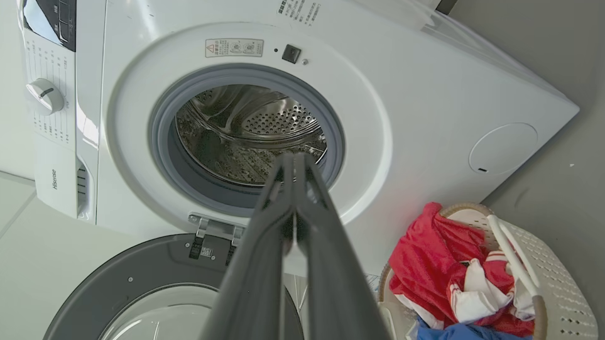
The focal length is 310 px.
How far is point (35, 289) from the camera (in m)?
1.103
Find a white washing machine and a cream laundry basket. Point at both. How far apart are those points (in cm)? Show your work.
White washing machine: at (221, 52), depth ≈ 43.6 cm
Cream laundry basket: at (565, 335), depth ≈ 34.1 cm
Gap across the image ≈ 54.3 cm
Depth gap = 43.6 - 34.1 = 9.5 cm
Distance = √(gap across the image² + depth gap²) = √(54.3² + 9.5²) = 55.1 cm
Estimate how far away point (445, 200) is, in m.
0.588
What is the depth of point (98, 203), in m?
0.603
